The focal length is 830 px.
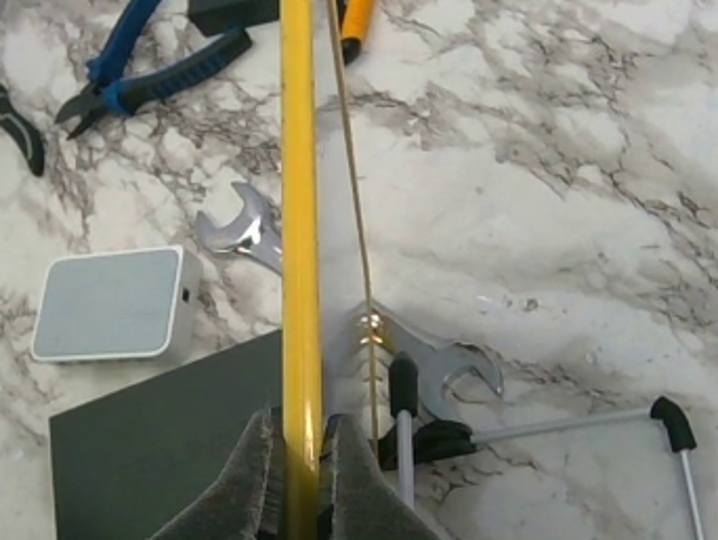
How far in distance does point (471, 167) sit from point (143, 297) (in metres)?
0.206

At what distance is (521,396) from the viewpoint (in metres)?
0.407

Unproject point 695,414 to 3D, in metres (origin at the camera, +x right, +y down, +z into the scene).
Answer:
(0.154, 0.067, 0.374)

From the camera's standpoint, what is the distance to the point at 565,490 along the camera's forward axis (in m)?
0.381

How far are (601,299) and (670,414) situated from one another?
0.067 meters

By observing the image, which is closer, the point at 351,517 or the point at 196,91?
the point at 351,517

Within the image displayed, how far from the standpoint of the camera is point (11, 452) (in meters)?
0.510

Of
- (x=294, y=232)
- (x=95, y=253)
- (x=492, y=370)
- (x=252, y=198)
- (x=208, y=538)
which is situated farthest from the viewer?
(x=95, y=253)

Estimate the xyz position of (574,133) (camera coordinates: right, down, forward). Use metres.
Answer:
(0.117, -0.074, 0.453)

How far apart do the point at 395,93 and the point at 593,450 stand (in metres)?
0.245

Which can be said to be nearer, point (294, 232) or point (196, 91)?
point (294, 232)

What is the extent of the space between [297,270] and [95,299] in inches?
15.58

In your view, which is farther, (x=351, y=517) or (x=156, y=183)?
(x=156, y=183)

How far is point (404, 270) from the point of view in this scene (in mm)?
458

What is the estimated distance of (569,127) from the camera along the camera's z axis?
456 mm

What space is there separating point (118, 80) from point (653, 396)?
42.5 centimetres

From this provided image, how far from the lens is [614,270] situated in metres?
0.415

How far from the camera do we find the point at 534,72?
47.8cm

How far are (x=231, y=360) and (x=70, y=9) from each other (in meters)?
0.366

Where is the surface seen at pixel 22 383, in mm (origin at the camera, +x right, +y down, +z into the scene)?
(-219, 74, 528)

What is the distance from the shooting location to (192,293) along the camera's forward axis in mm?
497

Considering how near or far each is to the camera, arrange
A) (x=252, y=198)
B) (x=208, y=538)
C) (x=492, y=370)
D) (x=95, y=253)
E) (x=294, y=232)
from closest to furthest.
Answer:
(x=208, y=538)
(x=294, y=232)
(x=492, y=370)
(x=252, y=198)
(x=95, y=253)

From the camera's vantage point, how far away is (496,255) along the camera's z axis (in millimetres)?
441
